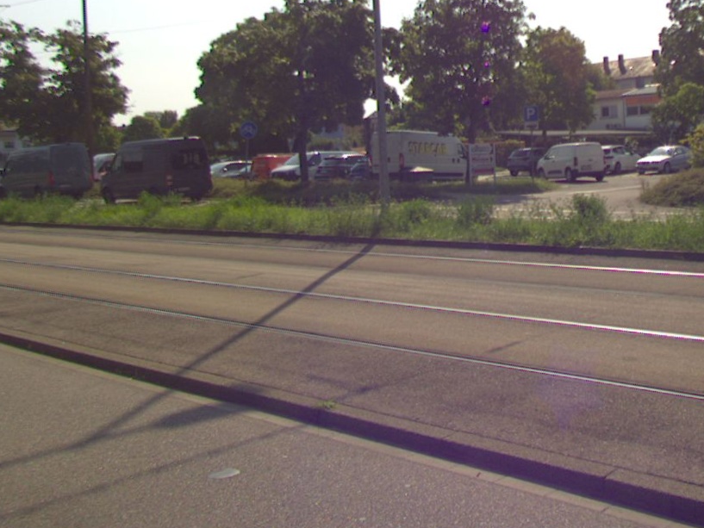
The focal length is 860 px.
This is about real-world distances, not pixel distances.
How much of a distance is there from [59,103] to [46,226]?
82.5 ft

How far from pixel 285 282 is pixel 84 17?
3814cm

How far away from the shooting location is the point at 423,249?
1361 cm

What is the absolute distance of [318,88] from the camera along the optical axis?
108ft

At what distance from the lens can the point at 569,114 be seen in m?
51.2

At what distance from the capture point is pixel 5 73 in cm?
4898

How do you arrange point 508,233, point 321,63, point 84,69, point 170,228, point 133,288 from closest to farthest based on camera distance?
point 133,288, point 508,233, point 170,228, point 321,63, point 84,69

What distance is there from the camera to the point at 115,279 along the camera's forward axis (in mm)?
12318

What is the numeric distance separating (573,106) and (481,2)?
19601 millimetres

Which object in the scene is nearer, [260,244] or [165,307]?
[165,307]

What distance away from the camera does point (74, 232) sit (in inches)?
866

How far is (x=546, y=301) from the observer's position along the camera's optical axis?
8.33 meters

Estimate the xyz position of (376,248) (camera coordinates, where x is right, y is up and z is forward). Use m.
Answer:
(0.42, 0.25, 14.30)

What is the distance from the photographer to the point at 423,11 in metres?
33.5

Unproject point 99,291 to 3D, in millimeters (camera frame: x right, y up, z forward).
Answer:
(-3082, -297, 11377)

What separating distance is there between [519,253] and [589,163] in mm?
27387

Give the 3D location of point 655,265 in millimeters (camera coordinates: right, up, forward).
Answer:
(3725, -45, 10205)

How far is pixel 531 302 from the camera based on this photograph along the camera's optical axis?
831 cm

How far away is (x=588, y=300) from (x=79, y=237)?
15.0 m

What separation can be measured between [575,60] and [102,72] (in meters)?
29.0

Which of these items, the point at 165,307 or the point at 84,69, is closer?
the point at 165,307

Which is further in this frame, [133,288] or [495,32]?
[495,32]

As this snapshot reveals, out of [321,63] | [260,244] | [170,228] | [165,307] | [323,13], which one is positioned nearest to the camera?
[165,307]
